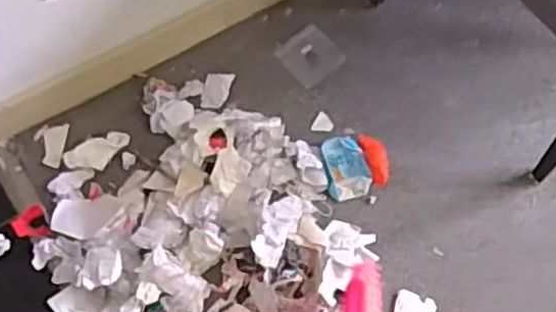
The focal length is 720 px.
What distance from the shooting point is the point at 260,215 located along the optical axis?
1.236 metres

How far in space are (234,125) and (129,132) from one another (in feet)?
0.629

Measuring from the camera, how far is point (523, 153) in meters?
1.317

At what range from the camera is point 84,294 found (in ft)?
3.984

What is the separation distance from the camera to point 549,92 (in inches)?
53.72

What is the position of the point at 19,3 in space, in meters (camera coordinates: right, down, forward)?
(-0.402, -0.236, 1.210)

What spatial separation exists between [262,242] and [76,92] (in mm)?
468

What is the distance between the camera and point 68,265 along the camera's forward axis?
1246 millimetres

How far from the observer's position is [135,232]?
124.0 centimetres

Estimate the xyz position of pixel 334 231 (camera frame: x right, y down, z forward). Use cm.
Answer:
(9.9, 13.3, 123.8)

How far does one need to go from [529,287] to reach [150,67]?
2.652ft

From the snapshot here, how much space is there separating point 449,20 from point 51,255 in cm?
85.6

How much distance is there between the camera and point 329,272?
118.0 cm

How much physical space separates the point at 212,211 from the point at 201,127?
160 mm

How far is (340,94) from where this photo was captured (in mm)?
1374

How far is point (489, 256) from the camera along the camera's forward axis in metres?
1.206

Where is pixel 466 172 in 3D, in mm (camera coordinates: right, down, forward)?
(349, 31, 1298)

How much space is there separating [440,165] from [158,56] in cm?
57.4
